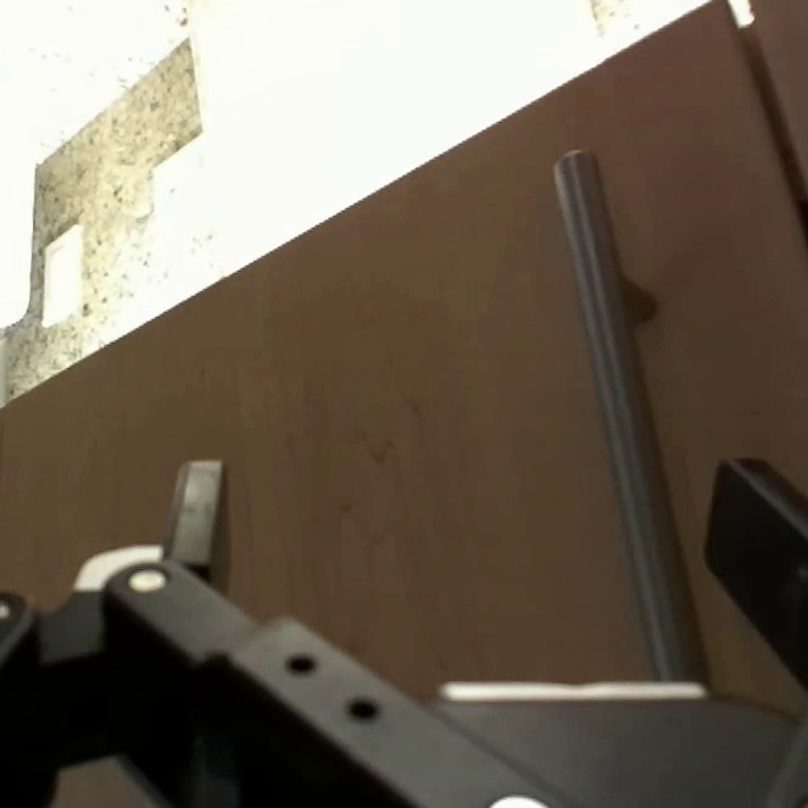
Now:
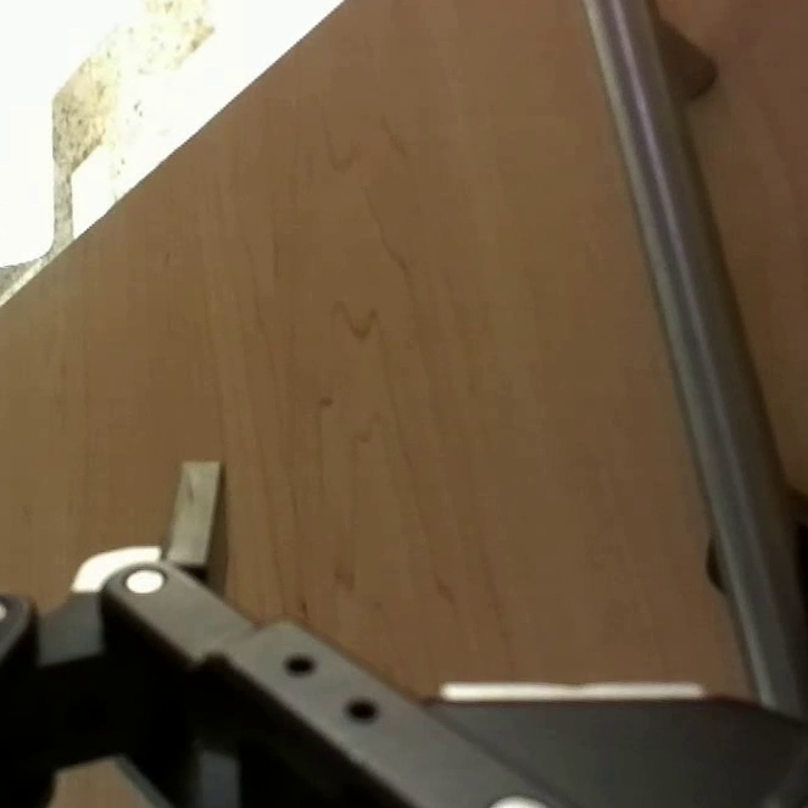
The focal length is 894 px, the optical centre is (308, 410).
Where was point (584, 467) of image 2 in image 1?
[557, 574]
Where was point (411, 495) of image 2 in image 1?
[421, 586]
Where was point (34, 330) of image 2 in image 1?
[64, 416]
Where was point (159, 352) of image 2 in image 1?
[194, 450]
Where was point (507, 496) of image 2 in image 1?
[498, 592]
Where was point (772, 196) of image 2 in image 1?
[691, 398]
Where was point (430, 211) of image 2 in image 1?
[443, 371]
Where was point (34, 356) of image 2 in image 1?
[63, 439]
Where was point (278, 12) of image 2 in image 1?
[265, 132]
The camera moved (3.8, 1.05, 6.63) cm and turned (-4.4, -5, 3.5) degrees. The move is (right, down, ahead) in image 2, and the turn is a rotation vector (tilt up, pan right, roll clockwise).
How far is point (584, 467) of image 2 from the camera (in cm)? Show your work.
Match in image 1: (557, 574)
Lens distortion: small
Without the rotation = (557, 574) rotated by (4.4, 5, -3.5) degrees = (648, 489)
Shift in x = 648 - 584 = 64 px
Pixels from centre = 648 - 308 = 340 px
Depth = (focal length * move right - pixels from centre * move ahead) / shift = (894 * 3.8 - 340 * 6.63) / 64 = (3397.2 - 2254.2) / 64 = 1143 / 64 = 17.9 cm
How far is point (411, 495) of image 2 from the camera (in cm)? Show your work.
Match in image 1: (421, 586)
Lens distortion: small
Without the rotation = (421, 586) rotated by (4.4, 5, -3.5) degrees = (508, 508)
Shift in x = 508 - 411 = 97 px
Pixels from centre = 508 - 308 = 200 px
Depth = (focal length * move right - pixels from centre * move ahead) / shift = (894 * 3.8 - 200 * 6.63) / 97 = (3397.2 - 1326) / 97 = 2071.2 / 97 = 21.4 cm
